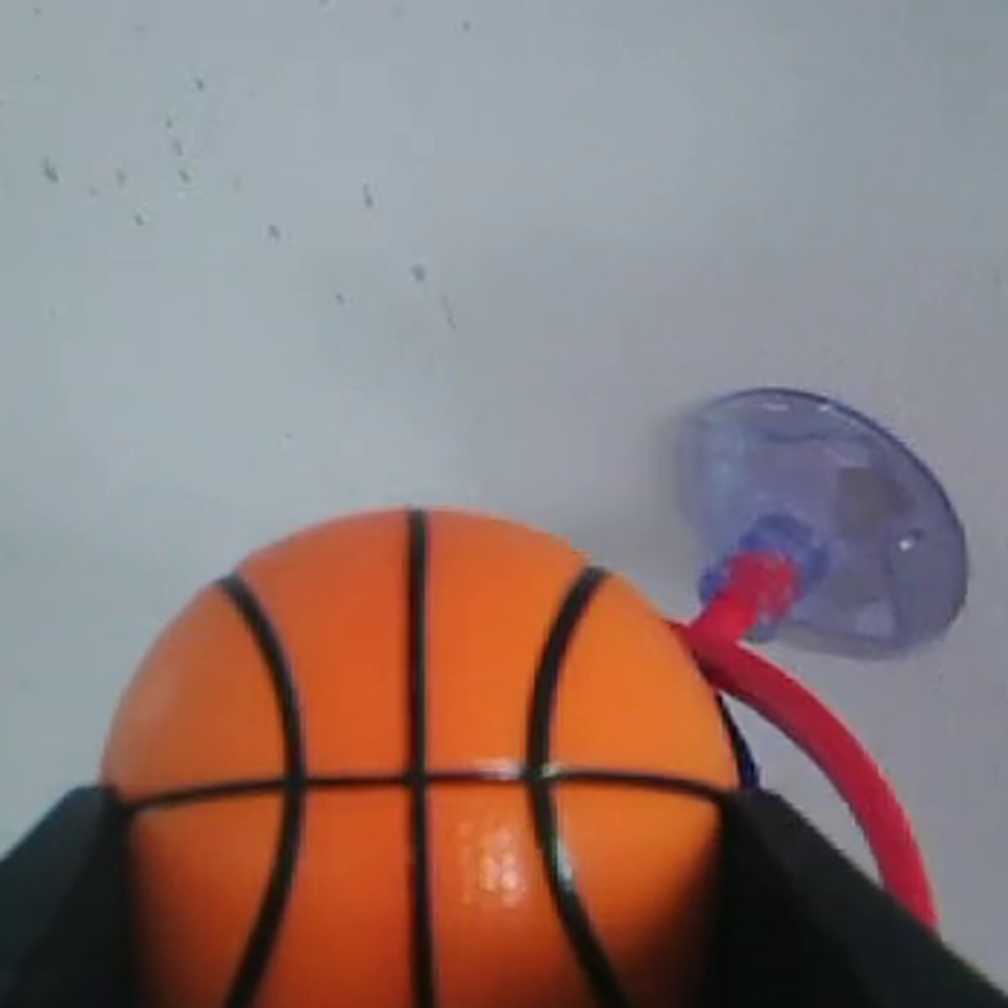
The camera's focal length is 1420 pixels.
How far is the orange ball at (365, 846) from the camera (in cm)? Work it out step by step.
True size ≈ 4.5 cm
Edge pixels: (125, 803), (710, 910)
Apparent size = √((710 − 125)² + (910 − 803)²) = 595 px
Distance from the camera = focal length × true size / apparent size = 1420 × 4.5 / 595 = 10.7 cm
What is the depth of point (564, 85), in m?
0.176
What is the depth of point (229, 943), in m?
0.102
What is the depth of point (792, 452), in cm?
18.0
